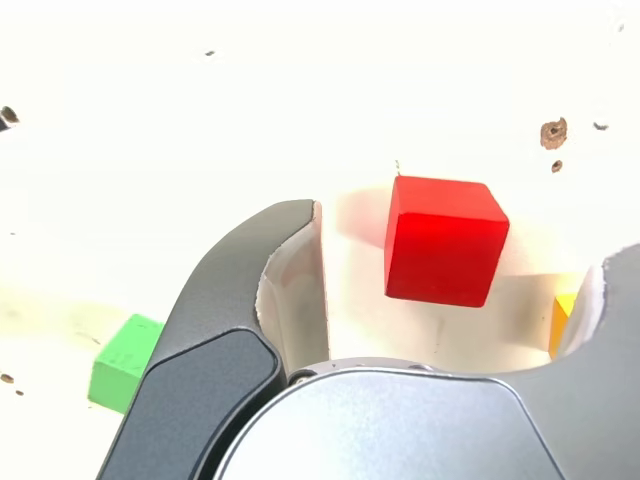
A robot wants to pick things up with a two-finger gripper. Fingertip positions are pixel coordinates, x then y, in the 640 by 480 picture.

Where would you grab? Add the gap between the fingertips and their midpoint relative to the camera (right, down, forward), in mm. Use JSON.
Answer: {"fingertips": [[348, 224], [525, 236]], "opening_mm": 79, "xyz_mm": [54, -4, 177]}

